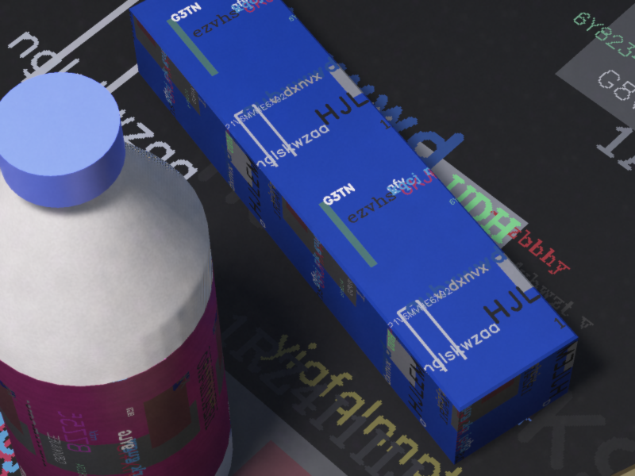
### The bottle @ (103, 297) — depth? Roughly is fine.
47 cm

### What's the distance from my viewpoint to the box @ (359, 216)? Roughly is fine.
59 cm

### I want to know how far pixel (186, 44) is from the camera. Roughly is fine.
63 cm

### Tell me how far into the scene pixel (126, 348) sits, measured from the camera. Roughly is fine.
48 cm

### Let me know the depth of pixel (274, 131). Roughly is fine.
61 cm

